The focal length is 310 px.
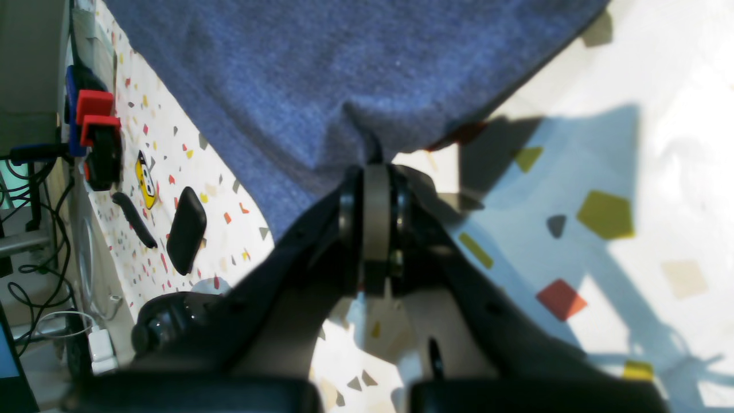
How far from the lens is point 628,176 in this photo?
84 mm

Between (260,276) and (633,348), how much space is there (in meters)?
0.108

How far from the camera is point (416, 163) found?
118mm

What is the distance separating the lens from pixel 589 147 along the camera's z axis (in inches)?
3.45

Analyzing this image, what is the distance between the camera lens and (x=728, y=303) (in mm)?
77

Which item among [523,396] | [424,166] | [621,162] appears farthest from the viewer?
[424,166]

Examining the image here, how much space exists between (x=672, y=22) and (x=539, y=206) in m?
0.054

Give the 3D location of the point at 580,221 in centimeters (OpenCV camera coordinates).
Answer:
(6.2, 0.4, 9.2)

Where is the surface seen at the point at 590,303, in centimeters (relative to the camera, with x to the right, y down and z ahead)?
(6.7, 2.9, 9.5)

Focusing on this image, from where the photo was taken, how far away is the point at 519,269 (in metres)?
0.106

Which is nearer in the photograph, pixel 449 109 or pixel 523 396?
pixel 523 396

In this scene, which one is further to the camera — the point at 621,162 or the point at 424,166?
the point at 424,166

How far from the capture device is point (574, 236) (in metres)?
0.094

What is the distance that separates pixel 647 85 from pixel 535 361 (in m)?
0.075

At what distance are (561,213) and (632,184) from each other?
0.019 meters

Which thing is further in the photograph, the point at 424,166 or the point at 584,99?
the point at 424,166

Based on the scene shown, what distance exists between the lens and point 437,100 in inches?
4.27

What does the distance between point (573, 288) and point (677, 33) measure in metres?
0.072

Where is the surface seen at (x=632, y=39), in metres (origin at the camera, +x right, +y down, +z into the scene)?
(0.066, -0.043, 0.078)

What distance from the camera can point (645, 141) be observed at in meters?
0.080

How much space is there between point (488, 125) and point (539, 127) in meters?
0.015

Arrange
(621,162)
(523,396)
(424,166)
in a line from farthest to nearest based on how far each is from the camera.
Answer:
(424,166)
(621,162)
(523,396)

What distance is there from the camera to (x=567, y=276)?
9.8 centimetres
